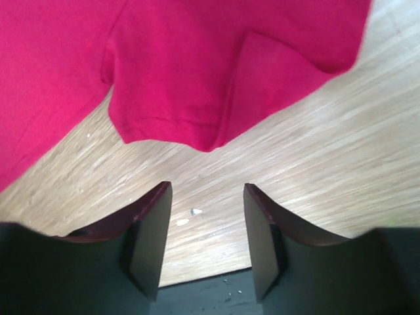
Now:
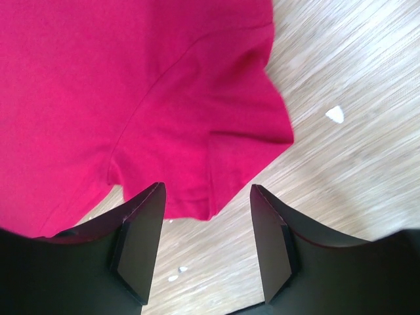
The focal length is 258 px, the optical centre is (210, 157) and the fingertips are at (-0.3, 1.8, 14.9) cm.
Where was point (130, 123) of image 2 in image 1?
out of view
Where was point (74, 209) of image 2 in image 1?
[59, 119]
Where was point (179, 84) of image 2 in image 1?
out of view
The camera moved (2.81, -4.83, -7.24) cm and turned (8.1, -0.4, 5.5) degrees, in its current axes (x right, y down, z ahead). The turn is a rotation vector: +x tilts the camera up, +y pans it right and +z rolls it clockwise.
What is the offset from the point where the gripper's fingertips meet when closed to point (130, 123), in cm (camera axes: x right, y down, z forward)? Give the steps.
Same point in image 1: out of view, so can't triangulate
Depth ≈ 22.0 cm
Right of the camera = (x - centre x) × depth / focal length = (130 - 210) × 22.0 / 258 = -6.8 cm
Down from the camera = (y - centre y) × depth / focal length = (123 - 157) × 22.0 / 258 = -2.9 cm
Offset = (right, down, depth) - fingertips = (-6.8, -2.9, 22.0) - (-0.3, 1.8, 14.9) = (-6.5, -4.7, 7.1) cm
Is that point where the fingertips would close? no
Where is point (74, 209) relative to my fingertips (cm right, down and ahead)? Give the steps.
Same point in image 1: (59, 119)
Lens distortion: small
Corrected for the turn = (59, 119) rotated by (-8.1, 0.4, -5.5) degrees = (61, 170)
Parallax in y = 170 - 209 = -39 px
Pixels from centre = 170 - 157 = 13 px
Depth = (focal length × move down - pixels from centre × move ahead) / parallax = (258 × (-4.83) - 13 × (-7.24)) / (-39) = (-1246.14 - (-94.12)) / (-39) = -1152.02 / (-39) = 29.5 cm
Right of the camera ≈ -15.8 cm
Down from the camera ≈ 6.1 cm
Offset = (right, down, depth) - fingertips = (-15.8, 6.1, 29.5) - (-0.3, 1.8, 14.9) = (-15.5, 4.3, 14.6) cm
Is that point where the fingertips would close? no
